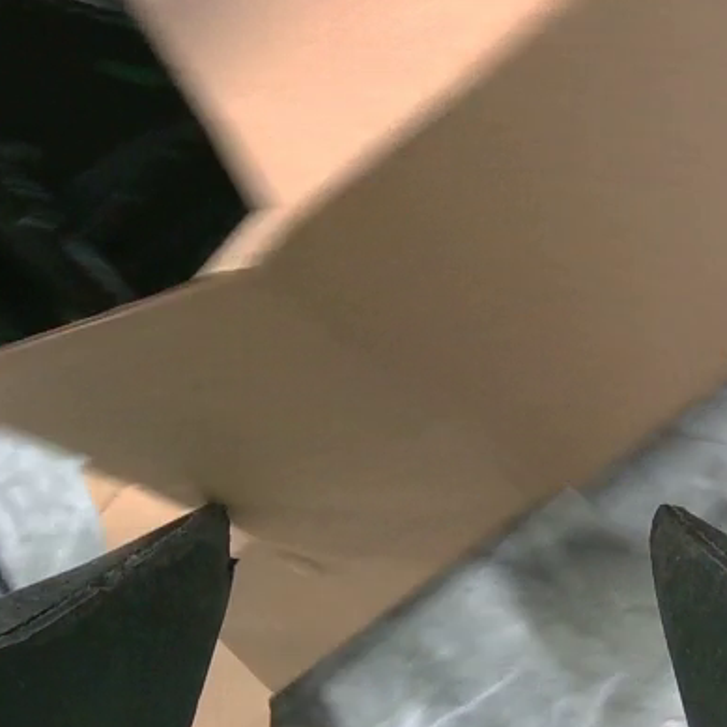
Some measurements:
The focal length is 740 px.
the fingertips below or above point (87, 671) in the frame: above
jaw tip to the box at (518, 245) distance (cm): 7.2
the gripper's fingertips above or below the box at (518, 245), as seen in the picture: below
